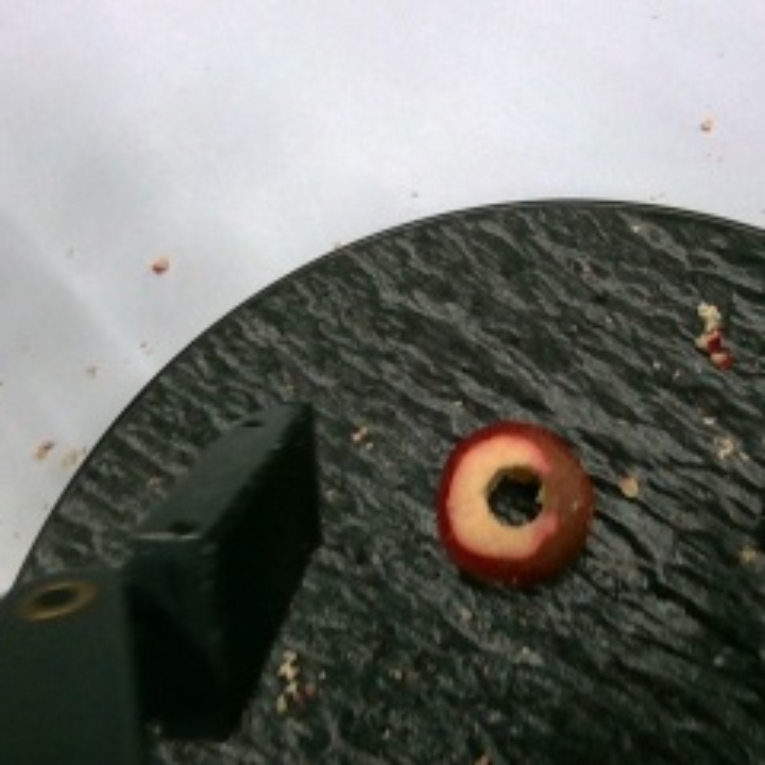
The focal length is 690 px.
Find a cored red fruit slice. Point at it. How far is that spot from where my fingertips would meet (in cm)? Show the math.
Where the fingertips would meet: pixel (534, 422), depth ≈ 11.2 cm
Cored red fruit slice: pixel (556, 527), depth ≈ 11.9 cm
Forward = object depth − fingertip depth = 11.9 − 11.2 = 0.7 cm
Right of the fingertips ≈ 0.4 cm
Down from the fingertips ≈ 1.9 cm
Straight-line distance = √(forward² + right² + down²) = √(0.7² + 0.4² + 1.9²) = 2.1 cm
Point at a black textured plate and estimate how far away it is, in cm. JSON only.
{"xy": [524, 304], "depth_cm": 14.3}
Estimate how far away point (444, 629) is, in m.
0.133
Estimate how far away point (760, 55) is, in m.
0.176
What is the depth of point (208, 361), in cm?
14.5
